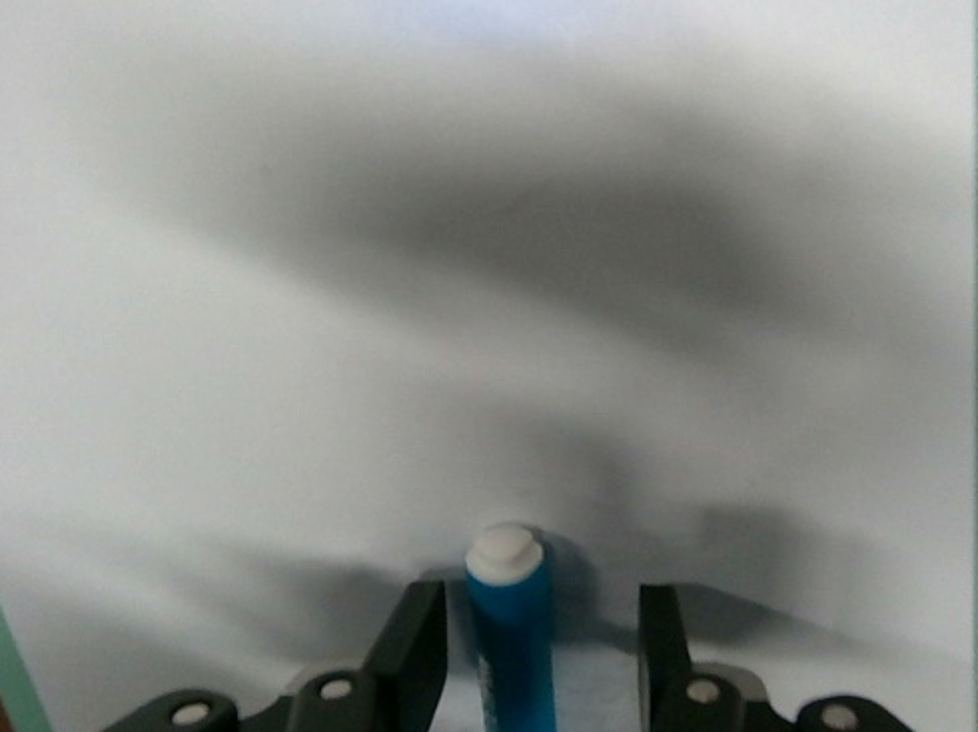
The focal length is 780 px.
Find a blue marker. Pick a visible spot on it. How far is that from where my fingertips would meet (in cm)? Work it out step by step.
Where the fingertips would meet: pixel (546, 631), depth: about 16.4 cm
Blue marker: pixel (509, 587), depth: about 14.8 cm
Forward = object depth - fingertip depth = 14.8 - 16.4 = -1.6 cm
Right of the fingertips: about -0.6 cm
Down from the fingertips: about -1.4 cm
Total distance = sqrt(forward^2 + right^2 + down^2) = sqrt((-1.6)^2 + (-0.6)^2 + (-1.4)^2) = 2.2 cm
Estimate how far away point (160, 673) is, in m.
0.174
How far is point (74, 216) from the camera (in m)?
0.144
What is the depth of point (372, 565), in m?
0.163
